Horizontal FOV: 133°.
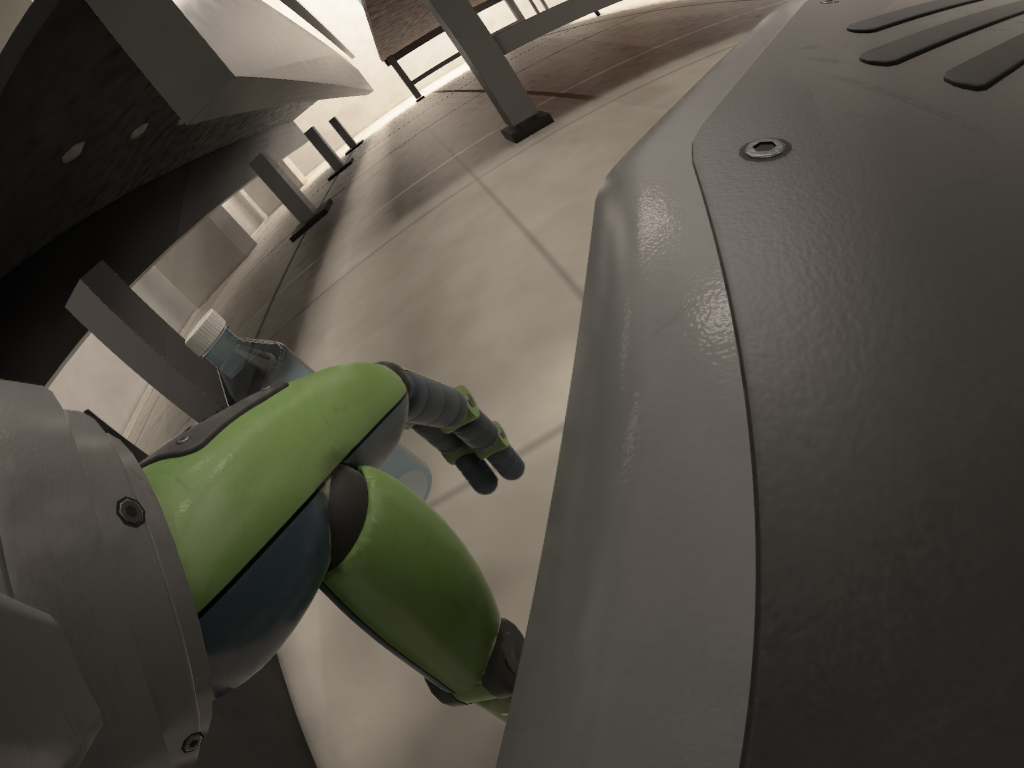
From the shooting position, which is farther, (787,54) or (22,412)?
(787,54)

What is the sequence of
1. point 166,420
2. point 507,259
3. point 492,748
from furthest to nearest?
1. point 166,420
2. point 507,259
3. point 492,748

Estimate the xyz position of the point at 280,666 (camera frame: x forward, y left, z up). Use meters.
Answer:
(0.361, 0.249, -0.304)

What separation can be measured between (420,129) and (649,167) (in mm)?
2729

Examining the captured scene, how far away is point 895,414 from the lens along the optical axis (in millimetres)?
24

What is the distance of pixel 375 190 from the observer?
1616 mm

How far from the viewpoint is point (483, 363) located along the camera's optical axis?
19.82 inches

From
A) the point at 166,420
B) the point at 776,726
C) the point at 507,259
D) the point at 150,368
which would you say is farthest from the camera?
the point at 166,420

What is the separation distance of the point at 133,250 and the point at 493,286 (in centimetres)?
173.6

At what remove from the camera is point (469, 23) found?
81.4 centimetres

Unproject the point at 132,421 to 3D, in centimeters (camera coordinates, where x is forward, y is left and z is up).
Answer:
(217.3, 253.2, -25.0)

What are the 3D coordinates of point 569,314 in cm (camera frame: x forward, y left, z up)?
(47.9, -6.3, 7.7)

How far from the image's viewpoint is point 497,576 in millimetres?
324

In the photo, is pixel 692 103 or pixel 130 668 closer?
pixel 130 668

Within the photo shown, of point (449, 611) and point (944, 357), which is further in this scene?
point (449, 611)

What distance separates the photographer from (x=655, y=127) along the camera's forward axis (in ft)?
0.272

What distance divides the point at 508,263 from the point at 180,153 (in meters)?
2.236

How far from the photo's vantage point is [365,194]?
5.534 feet

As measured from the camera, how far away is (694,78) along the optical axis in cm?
79.2

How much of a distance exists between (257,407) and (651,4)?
3.628 metres

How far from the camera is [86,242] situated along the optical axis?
1042mm

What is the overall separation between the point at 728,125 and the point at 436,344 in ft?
1.773

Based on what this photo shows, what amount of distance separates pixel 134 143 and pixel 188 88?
44.92 inches
